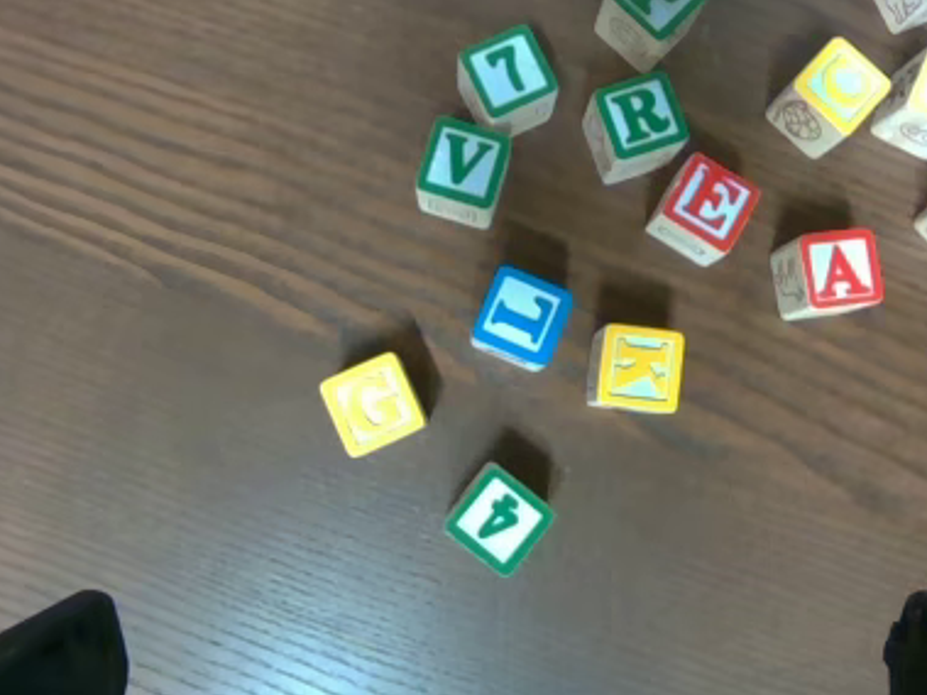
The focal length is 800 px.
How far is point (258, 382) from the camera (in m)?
0.32
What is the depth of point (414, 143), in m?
0.33
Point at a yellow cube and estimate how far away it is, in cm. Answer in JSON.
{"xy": [373, 402], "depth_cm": 28.9}
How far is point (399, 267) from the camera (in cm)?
32.4
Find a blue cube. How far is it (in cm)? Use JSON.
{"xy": [519, 331], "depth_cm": 29.3}
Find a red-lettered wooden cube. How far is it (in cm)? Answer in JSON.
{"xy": [703, 214], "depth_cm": 30.0}
